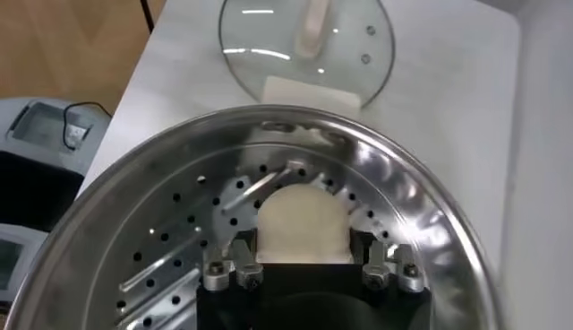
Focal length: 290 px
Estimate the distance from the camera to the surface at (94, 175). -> 383 mm
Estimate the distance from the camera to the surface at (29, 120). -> 877 mm
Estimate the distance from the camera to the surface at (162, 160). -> 201 mm
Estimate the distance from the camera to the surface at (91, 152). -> 862 mm
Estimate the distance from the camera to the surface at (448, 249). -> 212 mm
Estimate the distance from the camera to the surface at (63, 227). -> 169 mm
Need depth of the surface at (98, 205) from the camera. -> 183 mm
